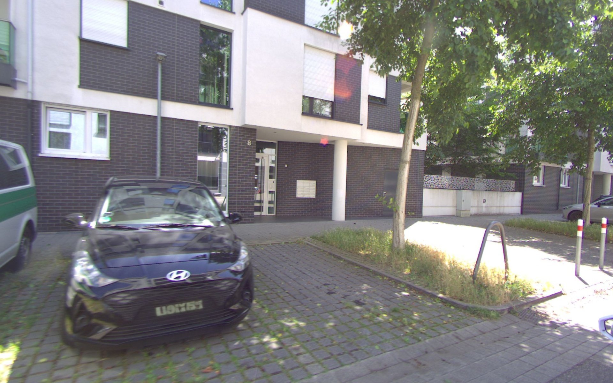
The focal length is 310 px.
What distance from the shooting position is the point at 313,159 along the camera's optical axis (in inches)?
526

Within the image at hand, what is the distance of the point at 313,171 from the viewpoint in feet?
43.9

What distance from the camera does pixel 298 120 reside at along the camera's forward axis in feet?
34.7

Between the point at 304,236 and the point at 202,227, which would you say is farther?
the point at 304,236

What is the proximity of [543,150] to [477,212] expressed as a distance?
6.07m

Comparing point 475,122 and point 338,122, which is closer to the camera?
point 338,122

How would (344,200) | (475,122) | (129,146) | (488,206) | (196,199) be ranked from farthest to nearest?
(488,206) > (475,122) > (344,200) > (129,146) > (196,199)

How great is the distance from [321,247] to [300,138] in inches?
265

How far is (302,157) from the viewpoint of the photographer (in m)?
13.2

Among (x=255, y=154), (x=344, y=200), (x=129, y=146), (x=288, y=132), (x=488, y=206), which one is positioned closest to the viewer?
(x=129, y=146)

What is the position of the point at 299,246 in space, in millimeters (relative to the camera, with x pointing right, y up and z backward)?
(-207, -1158, -7224)

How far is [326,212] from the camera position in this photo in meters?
13.6

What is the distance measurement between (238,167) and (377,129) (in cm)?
613

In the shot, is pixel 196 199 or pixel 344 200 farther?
pixel 344 200

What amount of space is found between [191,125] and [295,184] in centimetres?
514

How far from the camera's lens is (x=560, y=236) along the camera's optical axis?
10.1 m

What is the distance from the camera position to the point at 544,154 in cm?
1223

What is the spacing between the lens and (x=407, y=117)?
21.3 feet

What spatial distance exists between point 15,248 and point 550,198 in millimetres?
26382

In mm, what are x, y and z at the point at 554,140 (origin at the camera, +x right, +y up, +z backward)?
(8771, 1830, -11246)

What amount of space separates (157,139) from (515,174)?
20090 millimetres

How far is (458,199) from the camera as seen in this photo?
15.9 meters

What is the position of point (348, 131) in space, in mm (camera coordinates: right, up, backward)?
(1460, 2225, -11635)
